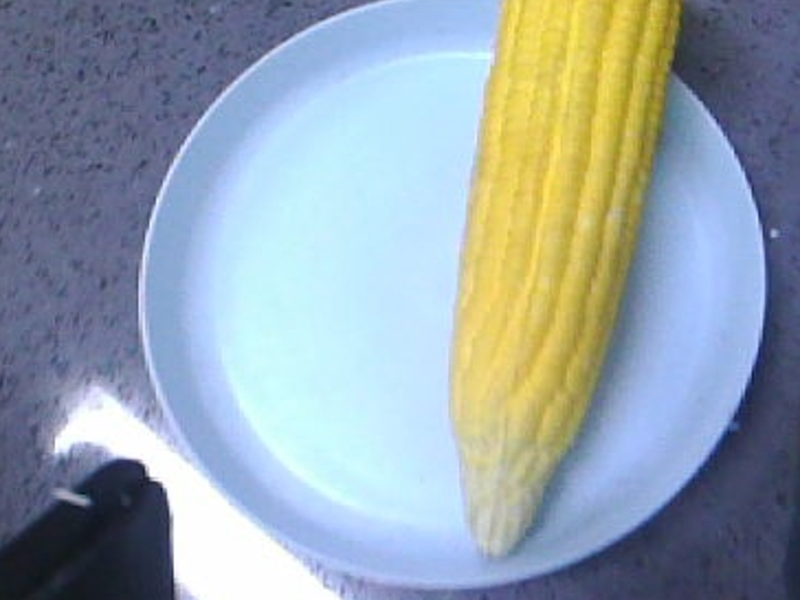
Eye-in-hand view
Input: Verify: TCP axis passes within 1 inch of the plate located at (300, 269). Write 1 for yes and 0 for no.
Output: 0
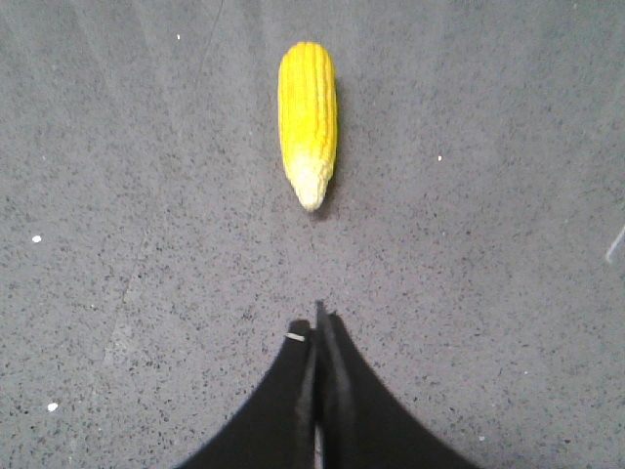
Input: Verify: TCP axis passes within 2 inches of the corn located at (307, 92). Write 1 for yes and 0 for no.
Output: 1
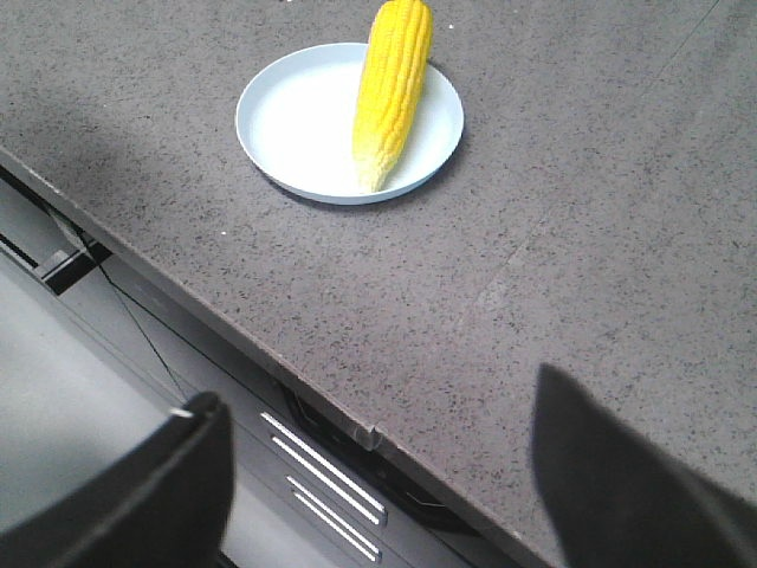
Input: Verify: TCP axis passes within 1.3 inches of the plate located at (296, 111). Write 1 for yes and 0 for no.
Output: 0
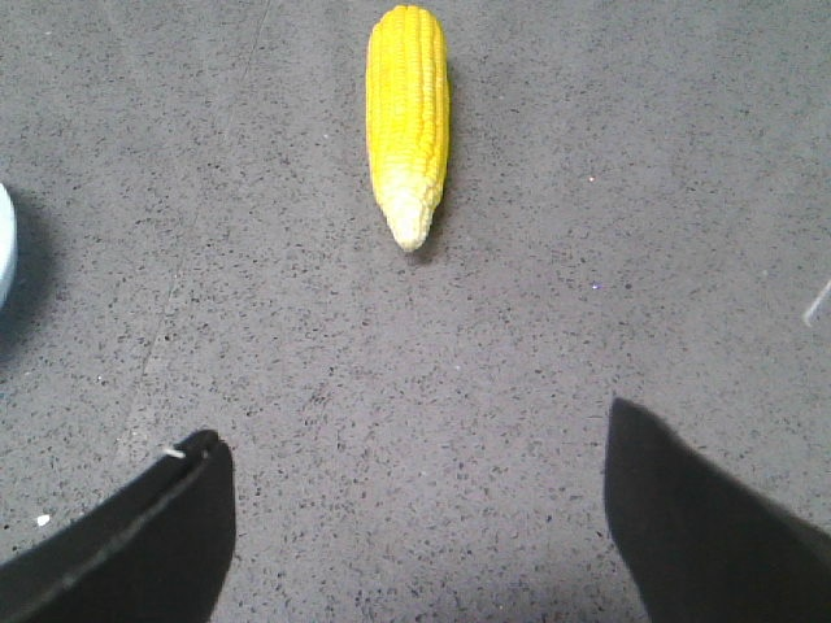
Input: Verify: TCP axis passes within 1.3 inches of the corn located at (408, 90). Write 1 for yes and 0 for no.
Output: 0
